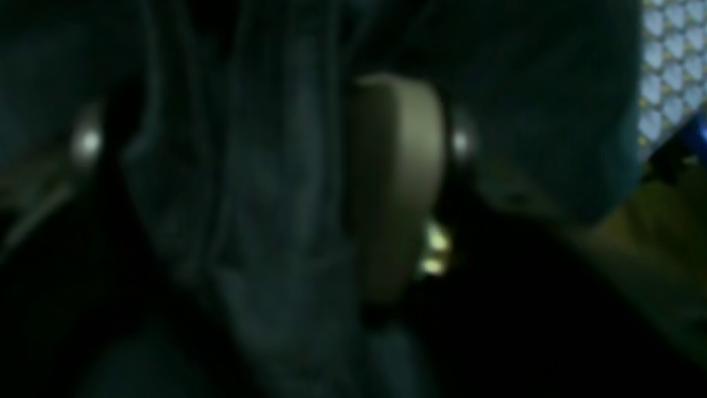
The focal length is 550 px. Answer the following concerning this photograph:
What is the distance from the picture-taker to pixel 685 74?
40.9cm

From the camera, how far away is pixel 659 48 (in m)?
0.389

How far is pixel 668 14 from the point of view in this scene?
0.403 meters

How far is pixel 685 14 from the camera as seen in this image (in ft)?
1.390
